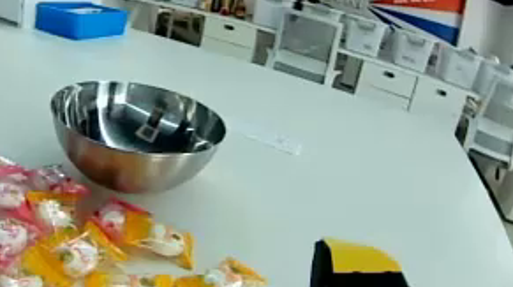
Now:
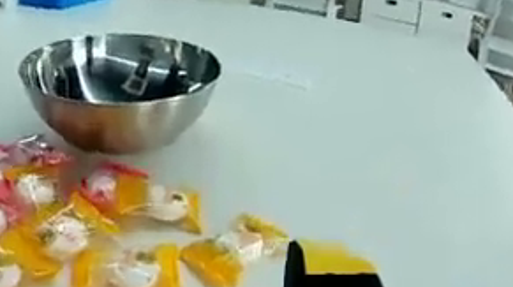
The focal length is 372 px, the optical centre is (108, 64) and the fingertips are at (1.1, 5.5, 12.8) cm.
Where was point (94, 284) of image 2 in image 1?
out of view
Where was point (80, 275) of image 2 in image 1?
out of view
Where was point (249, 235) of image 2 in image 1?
[232, 275]
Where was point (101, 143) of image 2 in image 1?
[114, 182]
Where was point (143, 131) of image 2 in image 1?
[153, 177]
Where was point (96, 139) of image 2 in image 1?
[110, 178]
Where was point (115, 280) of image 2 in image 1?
out of view
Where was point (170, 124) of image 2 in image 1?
[175, 174]
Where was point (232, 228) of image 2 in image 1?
[219, 268]
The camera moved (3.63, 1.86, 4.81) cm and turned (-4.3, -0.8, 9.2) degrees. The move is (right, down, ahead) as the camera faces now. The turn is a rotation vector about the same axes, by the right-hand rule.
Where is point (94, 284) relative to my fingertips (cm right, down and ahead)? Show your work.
Match in image 1: out of view, so can't triangulate
Estimated depth ~ 20.6 cm
Right of the camera ~ -0.9 cm
Down from the camera ~ 14.0 cm
From the fingertips = (right, down, depth) - fingertips = (-0.9, 14.0, 20.6) - (1.1, 5.5, 12.8) = (-2.0, 8.5, 7.8) cm
If I closed now, would that point be between the fingertips? no
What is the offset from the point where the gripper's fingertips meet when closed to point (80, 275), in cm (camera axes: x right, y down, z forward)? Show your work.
Match in image 1: out of view, so can't triangulate
Estimated depth ~ 21.4 cm
Right of the camera ~ -1.8 cm
Down from the camera ~ 13.8 cm
From the fingertips = (right, down, depth) - fingertips = (-1.8, 13.8, 21.4) - (1.1, 5.5, 12.8) = (-2.9, 8.3, 8.6) cm
If I closed now, would that point be between the fingertips? no
